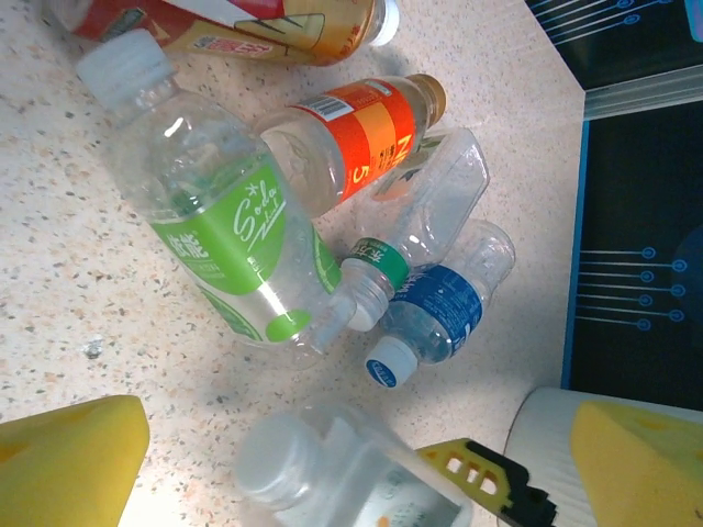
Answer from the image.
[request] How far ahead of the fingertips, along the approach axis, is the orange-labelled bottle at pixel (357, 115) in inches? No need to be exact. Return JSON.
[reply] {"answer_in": 6}
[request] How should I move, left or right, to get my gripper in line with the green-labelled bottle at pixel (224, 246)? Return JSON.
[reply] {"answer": "left"}
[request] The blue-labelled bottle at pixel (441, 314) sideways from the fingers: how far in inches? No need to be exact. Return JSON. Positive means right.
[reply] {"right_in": 2}
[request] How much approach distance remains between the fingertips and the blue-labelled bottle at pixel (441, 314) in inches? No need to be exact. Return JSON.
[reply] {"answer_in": 7}
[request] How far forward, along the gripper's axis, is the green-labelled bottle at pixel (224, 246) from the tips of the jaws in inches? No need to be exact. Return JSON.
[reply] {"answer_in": 4}
